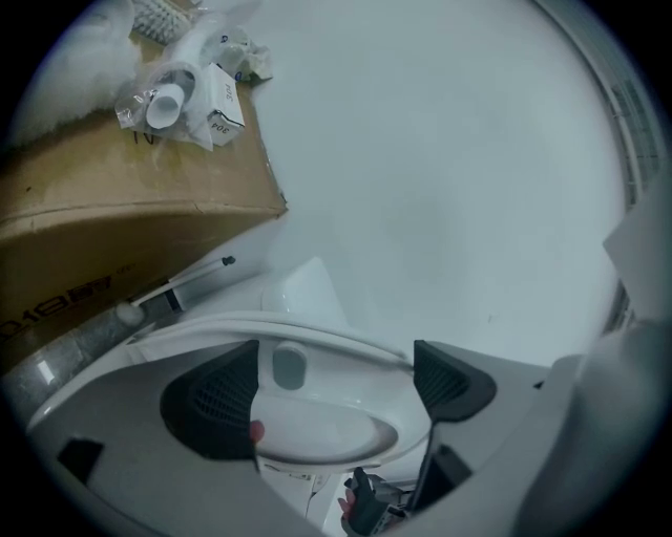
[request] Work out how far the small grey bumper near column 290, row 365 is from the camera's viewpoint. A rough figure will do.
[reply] 8 centimeters
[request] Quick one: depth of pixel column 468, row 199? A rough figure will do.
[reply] 24 centimeters
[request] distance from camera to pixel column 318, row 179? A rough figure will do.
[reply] 27 centimeters
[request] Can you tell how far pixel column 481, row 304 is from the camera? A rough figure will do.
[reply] 30 centimeters
